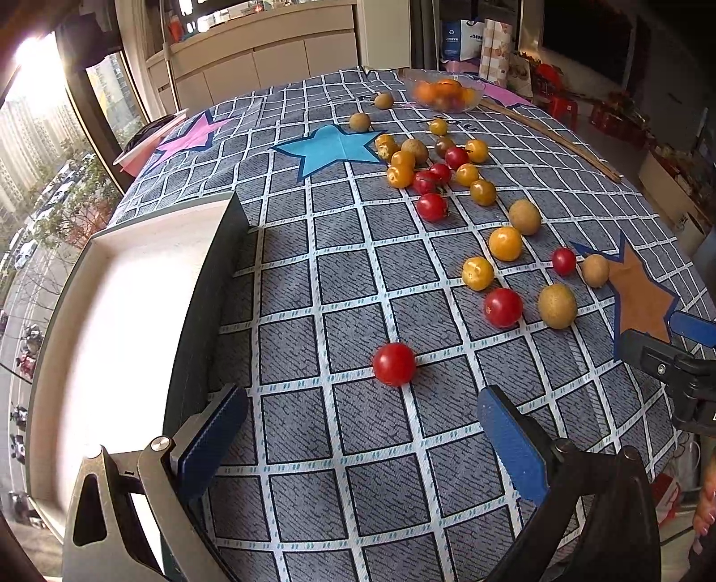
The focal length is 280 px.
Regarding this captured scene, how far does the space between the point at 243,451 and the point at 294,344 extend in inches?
2.63

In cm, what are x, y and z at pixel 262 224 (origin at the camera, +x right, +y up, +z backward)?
(-8.0, 6.5, -20.5)

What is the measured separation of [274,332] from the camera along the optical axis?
0.155 m

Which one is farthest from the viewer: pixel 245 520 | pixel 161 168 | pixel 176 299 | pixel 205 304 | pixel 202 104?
pixel 202 104

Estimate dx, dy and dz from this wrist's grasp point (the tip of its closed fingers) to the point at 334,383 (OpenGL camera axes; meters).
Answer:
(-0.014, -0.005, -0.008)

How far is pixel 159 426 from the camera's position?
0.403ft

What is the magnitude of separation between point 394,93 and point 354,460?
0.481 metres

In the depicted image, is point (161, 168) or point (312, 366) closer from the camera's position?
point (312, 366)

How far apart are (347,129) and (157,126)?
101.6 centimetres

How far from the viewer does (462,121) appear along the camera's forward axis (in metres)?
0.297

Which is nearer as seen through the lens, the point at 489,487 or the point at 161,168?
the point at 489,487

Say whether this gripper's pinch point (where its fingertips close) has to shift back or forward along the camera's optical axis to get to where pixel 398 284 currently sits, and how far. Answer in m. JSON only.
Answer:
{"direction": "forward", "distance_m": 0.037}

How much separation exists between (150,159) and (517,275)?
0.605 metres

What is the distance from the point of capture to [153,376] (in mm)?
140

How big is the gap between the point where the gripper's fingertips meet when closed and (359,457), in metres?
0.040

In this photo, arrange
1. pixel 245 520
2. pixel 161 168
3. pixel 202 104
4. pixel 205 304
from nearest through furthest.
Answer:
pixel 245 520 < pixel 205 304 < pixel 161 168 < pixel 202 104

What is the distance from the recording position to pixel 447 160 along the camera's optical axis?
0.740 ft

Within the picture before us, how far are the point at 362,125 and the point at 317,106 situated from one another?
0.157 meters

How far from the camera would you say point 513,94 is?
390 mm

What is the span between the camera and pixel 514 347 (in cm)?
13.9

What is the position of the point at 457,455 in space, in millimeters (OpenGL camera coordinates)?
(47, -72, -115)

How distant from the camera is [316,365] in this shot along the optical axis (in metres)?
0.144

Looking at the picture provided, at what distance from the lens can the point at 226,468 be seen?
0.379 feet

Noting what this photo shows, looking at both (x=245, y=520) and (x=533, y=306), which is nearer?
(x=245, y=520)

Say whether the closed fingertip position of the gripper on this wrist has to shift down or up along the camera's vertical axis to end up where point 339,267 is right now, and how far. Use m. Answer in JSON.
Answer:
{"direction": "up", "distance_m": 0.060}

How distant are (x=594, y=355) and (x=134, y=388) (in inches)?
12.00

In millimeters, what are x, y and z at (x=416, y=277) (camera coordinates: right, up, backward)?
(34, 18, -169)
